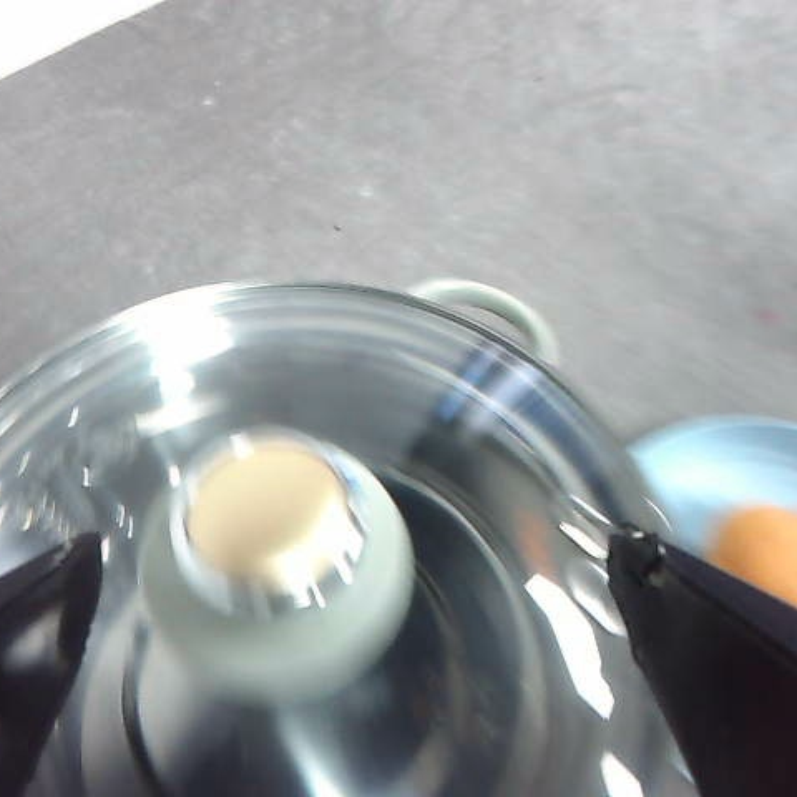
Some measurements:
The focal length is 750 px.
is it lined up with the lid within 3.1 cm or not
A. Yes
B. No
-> A. Yes
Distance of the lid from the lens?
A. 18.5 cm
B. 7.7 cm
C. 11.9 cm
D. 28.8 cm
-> A. 18.5 cm
